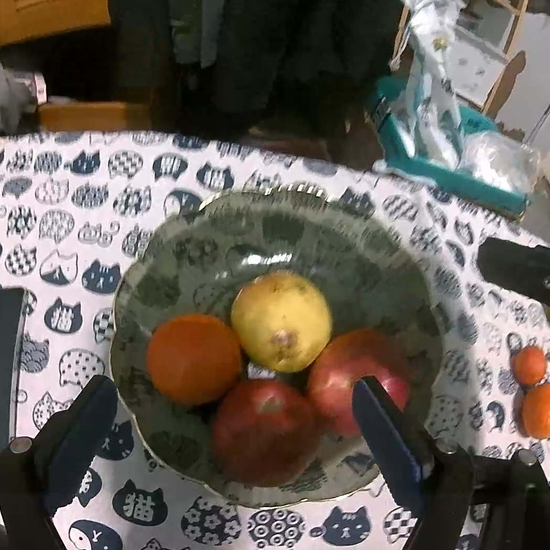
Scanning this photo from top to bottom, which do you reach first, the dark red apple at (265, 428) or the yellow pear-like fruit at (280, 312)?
the yellow pear-like fruit
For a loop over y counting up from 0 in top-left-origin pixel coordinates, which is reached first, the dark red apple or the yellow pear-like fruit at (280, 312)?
the yellow pear-like fruit
